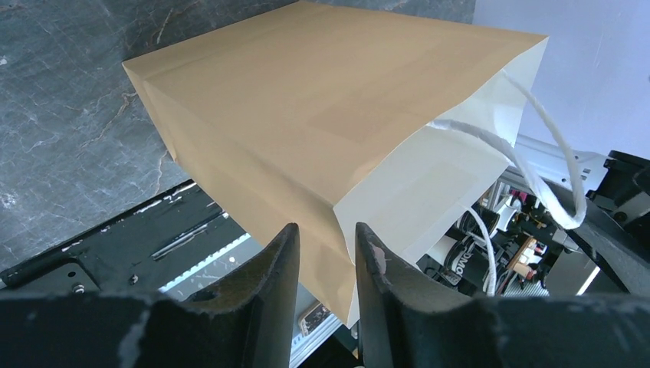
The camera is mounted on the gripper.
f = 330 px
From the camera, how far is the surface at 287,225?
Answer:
13.3 cm
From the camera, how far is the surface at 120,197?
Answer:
33.9 cm
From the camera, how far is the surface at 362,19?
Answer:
29.8 cm
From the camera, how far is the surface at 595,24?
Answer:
57.8 cm
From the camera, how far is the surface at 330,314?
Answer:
76.8 cm
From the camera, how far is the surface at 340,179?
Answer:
14.3 cm
